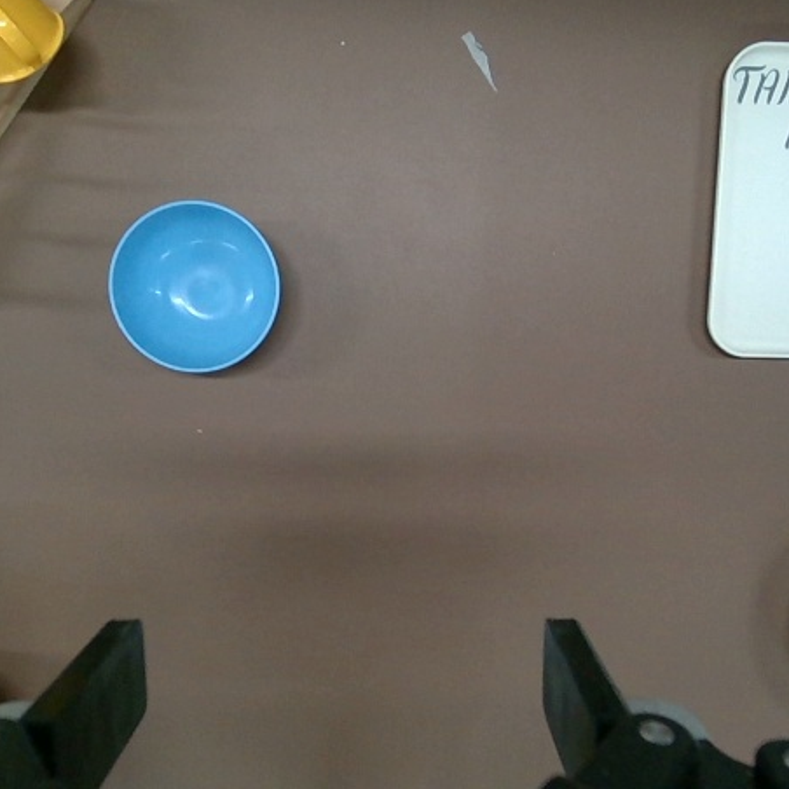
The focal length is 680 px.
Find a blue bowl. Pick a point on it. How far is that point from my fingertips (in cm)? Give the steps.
Where the fingertips would meet: at (347, 633), depth ~ 16.4 cm
Blue bowl: at (196, 287), depth ~ 56.9 cm
Forward = object depth - fingertip depth = 56.9 - 16.4 = 40.5 cm
Right of the fingertips ~ -15.2 cm
Down from the fingertips ~ -13.9 cm
Straight-line distance = sqrt(forward**2 + right**2 + down**2) = sqrt(40.5**2 + (-15.2)**2 + (-13.9)**2) = 45.4 cm
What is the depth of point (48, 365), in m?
0.583
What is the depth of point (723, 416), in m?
0.599
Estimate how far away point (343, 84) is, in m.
0.565
